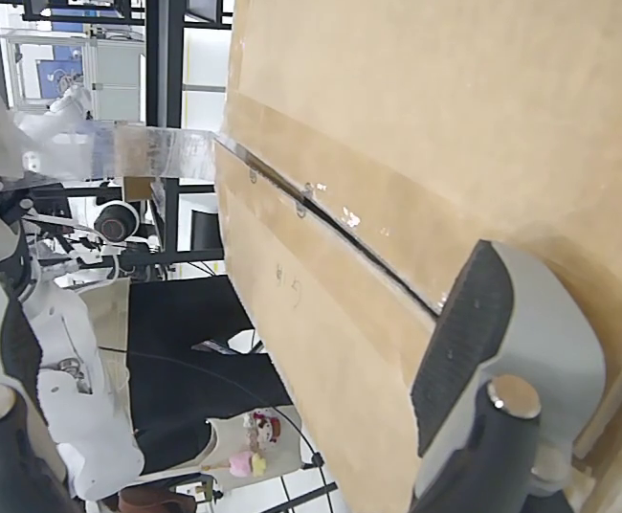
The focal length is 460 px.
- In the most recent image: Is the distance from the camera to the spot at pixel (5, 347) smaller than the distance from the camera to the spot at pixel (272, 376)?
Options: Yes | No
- Yes
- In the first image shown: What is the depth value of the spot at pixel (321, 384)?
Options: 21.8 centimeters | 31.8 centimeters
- 21.8 centimeters
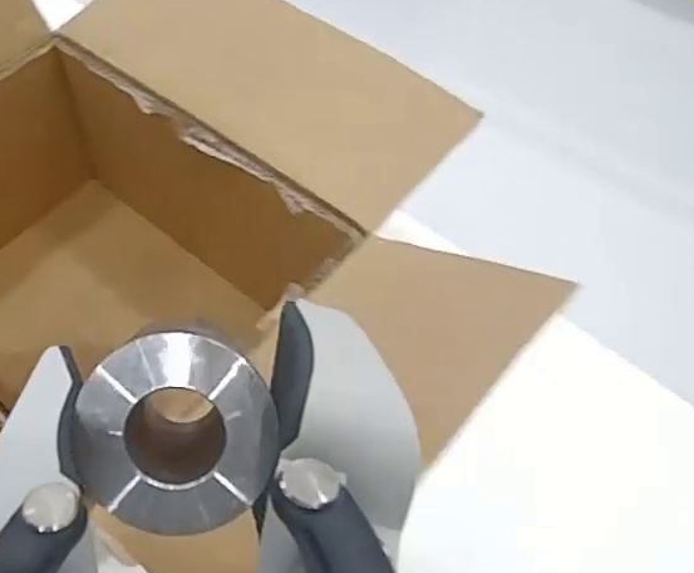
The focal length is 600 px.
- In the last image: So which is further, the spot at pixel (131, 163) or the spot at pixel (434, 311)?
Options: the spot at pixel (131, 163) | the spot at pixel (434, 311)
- the spot at pixel (131, 163)
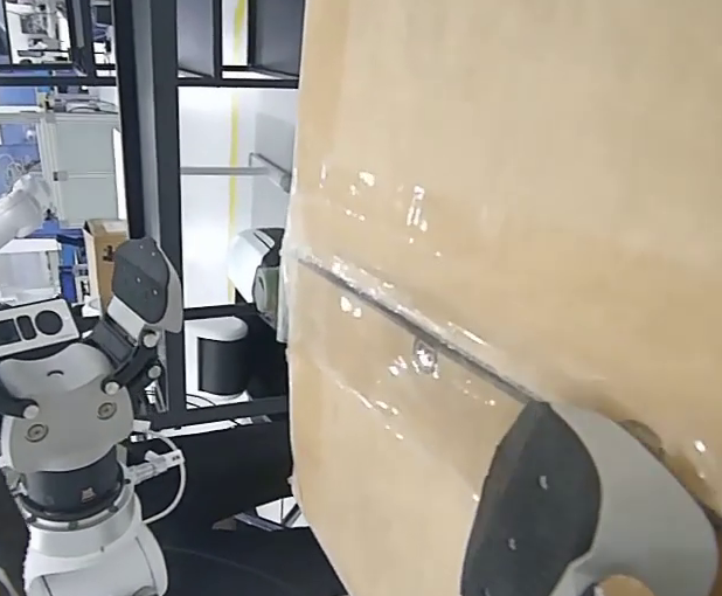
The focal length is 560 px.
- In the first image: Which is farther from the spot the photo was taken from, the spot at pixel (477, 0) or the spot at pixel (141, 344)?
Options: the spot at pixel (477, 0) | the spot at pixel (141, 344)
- the spot at pixel (141, 344)
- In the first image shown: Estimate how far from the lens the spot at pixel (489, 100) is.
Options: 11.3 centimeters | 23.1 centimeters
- 11.3 centimeters
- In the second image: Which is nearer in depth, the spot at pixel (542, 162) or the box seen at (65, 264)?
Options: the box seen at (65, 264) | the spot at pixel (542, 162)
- the box seen at (65, 264)
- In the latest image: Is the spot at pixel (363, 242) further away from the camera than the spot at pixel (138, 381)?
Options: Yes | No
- No
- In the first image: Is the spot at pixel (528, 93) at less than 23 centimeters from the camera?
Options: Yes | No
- Yes
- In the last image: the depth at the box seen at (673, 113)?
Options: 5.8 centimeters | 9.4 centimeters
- 9.4 centimeters
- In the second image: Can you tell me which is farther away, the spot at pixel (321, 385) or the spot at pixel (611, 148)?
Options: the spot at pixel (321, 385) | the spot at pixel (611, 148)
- the spot at pixel (611, 148)
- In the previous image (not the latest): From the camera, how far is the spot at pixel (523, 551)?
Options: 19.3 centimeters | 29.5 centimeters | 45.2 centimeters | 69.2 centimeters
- 45.2 centimeters
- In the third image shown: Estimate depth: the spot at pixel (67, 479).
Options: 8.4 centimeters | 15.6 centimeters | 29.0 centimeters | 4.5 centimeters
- 29.0 centimeters
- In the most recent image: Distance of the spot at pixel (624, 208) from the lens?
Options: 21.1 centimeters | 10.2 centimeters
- 10.2 centimeters
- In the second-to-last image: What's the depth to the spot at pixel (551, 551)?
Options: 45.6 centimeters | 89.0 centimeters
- 45.6 centimeters
